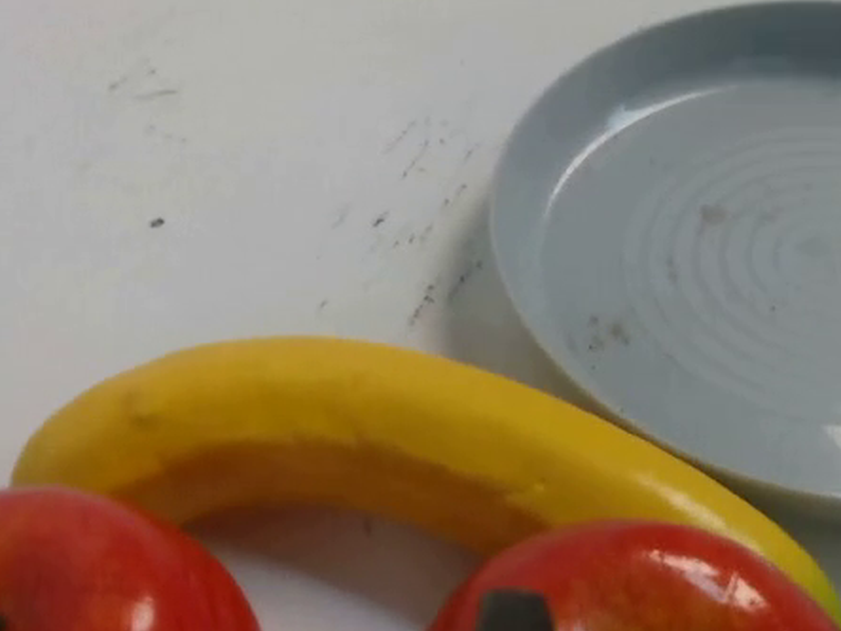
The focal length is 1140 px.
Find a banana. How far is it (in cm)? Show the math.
Position in the image: (432, 442)
Endpoints: (78, 396), (773, 524)
Apparent size = √((773 - 78)² + (524 - 396)²) = 707 px
Real size ≈ 15.0 cm
Distance = focal length × real size / apparent size = 1140 × 15.0 / 707 = 24.2 cm
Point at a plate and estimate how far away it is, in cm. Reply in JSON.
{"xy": [781, 220], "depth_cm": 30.4}
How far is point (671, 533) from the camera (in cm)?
18.4
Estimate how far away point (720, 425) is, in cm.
26.7
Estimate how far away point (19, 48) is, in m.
0.38
